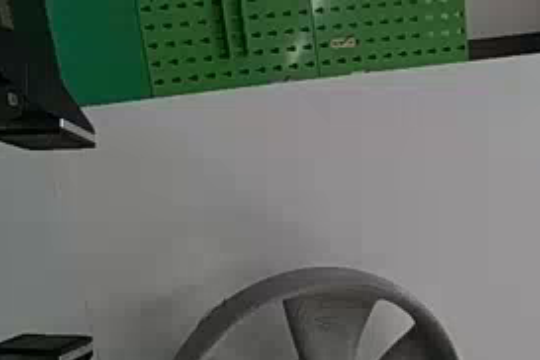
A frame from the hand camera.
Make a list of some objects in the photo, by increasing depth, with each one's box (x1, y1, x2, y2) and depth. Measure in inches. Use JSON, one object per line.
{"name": "green perforated panel", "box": [138, 0, 318, 97], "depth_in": 44.5}
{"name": "green perforated panel", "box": [313, 0, 467, 77], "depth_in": 46.9}

